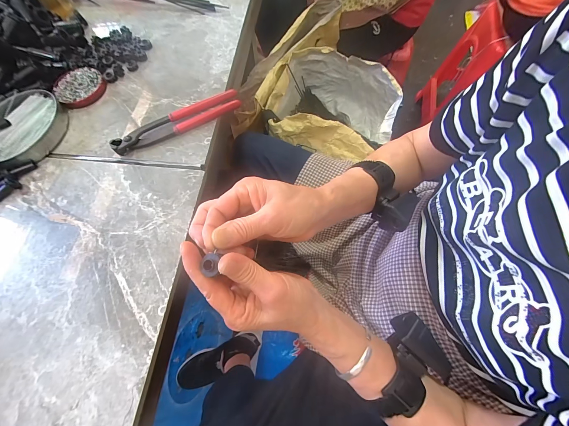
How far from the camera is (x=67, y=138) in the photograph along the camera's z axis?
0.389m

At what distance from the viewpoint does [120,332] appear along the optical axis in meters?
0.281

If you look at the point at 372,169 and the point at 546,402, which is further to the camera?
the point at 372,169

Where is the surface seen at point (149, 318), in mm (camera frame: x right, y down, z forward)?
(-155, 122, 285)

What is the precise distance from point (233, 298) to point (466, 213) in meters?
0.245

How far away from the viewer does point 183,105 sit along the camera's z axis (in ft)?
1.346

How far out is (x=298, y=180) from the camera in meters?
0.490

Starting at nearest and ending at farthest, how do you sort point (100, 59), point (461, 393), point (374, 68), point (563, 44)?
point (563, 44) → point (461, 393) → point (100, 59) → point (374, 68)

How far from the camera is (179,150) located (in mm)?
375

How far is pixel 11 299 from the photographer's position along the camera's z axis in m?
0.299

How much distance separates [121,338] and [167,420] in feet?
2.751

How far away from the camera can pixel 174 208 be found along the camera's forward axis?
0.339 metres

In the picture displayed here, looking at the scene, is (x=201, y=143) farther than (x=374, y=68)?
No

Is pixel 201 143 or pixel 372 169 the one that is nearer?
pixel 372 169

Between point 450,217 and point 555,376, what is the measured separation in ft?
0.492

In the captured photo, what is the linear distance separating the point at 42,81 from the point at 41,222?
0.249 m

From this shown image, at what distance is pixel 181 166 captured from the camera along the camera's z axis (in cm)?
36.5

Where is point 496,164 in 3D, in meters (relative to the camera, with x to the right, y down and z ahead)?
(0.188, -0.043, 0.220)

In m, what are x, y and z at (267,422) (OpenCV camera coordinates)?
(-0.026, 0.311, 0.368)

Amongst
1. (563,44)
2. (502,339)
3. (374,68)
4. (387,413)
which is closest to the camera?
(563,44)

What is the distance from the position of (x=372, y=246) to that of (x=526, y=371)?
244 millimetres

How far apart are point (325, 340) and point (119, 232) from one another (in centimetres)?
28.9

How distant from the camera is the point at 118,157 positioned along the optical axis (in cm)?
37.2
